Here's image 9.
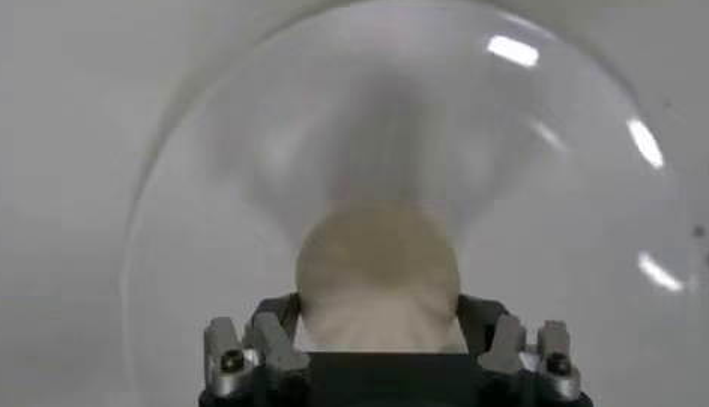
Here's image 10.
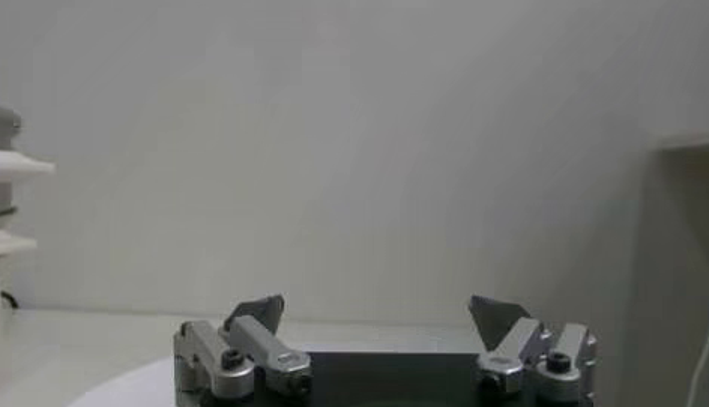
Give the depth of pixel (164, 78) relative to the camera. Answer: 65.6 cm
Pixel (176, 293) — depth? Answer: 67.5 cm
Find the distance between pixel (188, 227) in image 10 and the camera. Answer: 67.1 cm
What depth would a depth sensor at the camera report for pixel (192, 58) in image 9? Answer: 26.8 cm
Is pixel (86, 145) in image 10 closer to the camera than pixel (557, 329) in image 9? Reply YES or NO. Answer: NO
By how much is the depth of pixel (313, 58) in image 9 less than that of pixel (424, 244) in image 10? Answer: 44.4 cm
